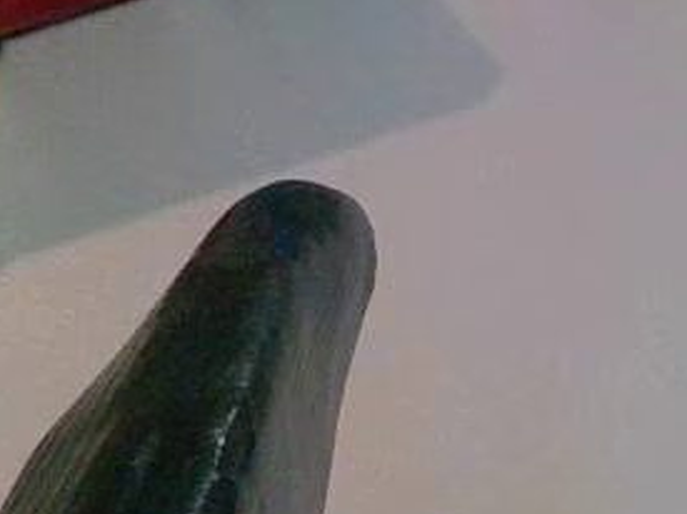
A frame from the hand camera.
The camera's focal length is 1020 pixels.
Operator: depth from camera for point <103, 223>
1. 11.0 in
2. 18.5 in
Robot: 2.
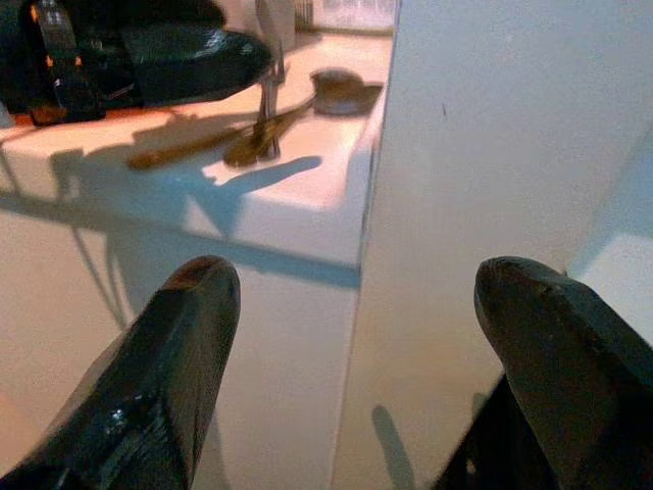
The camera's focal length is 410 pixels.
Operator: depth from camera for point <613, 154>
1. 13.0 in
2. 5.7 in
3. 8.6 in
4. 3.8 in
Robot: 2.
